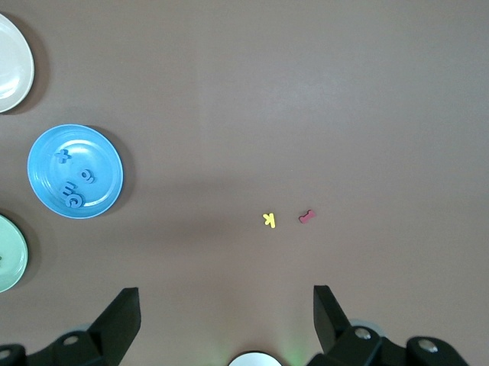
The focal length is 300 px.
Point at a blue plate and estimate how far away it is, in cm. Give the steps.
Pixel: (73, 163)
Edges: (27, 171), (122, 171)
Apparent size = 122 − 27 = 95 px
Physical size ≈ 19.8 cm
Depth = focal length × physical size / apparent size = 300 × 19.8 / 95 = 62.5 cm
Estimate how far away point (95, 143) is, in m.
0.612
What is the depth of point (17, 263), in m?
0.661
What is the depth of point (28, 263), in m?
0.675
